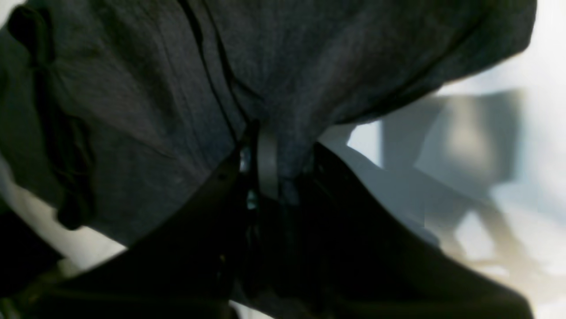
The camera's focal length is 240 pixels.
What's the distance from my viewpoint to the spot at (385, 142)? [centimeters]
The spot at (385, 142) has a depth from the camera of 9.5 centimeters.
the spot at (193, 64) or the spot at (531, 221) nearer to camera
In this photo, of the spot at (193, 64) and the spot at (531, 221), the one closer to the camera is the spot at (531, 221).
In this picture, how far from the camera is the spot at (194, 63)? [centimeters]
The camera sees the spot at (194, 63) at a depth of 11.3 centimeters.
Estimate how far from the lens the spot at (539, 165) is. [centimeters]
The distance between the lens and the spot at (539, 165) is 7.9 centimeters.
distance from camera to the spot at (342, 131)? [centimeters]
From the viewpoint of this photo, the spot at (342, 131) is 9.8 centimeters away.
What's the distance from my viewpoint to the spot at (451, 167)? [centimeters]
The depth at the spot at (451, 167) is 9.1 centimeters.
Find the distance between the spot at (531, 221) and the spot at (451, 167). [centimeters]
Measured point to point, the spot at (531, 221) and the spot at (451, 167) are 3.3 centimeters apart.
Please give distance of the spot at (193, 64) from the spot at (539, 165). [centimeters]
The spot at (193, 64) and the spot at (539, 165) sit about 13.9 centimeters from each other.
